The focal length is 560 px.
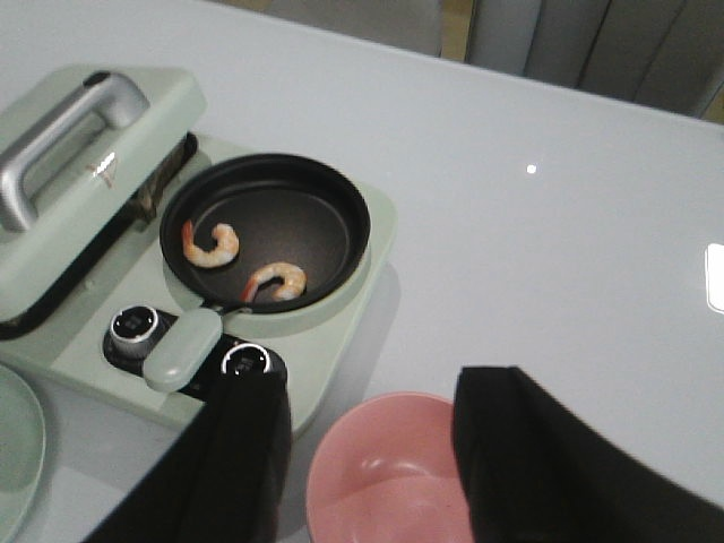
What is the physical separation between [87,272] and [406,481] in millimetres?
282

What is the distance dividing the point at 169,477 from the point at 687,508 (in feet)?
0.224

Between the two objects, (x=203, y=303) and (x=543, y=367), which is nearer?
(x=203, y=303)

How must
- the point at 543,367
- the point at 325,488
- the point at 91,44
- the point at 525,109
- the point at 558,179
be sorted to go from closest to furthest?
1. the point at 325,488
2. the point at 543,367
3. the point at 558,179
4. the point at 525,109
5. the point at 91,44

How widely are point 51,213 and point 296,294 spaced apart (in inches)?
6.82

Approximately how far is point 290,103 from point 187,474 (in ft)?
2.115

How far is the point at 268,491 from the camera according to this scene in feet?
0.279

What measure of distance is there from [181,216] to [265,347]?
144 millimetres

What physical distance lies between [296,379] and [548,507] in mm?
311

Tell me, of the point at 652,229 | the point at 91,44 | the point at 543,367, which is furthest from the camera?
the point at 91,44

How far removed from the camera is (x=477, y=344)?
473mm

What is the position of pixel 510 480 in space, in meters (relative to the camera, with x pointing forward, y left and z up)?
(0.083, -0.022, -0.033)

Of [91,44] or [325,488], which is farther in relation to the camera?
[91,44]

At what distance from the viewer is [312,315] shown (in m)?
0.410

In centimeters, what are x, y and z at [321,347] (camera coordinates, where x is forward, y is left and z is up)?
(39.4, 2.6, -6.3)

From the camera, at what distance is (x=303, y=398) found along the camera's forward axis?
0.368 m

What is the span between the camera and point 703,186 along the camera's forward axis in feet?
2.039

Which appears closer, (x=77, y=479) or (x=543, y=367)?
(x=77, y=479)

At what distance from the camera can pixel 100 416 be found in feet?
1.367

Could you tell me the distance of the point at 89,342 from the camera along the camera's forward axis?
0.390m

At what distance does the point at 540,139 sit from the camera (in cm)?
66.2

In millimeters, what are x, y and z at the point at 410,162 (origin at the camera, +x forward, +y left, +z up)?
(625, -57, 108)

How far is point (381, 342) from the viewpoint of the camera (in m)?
0.469
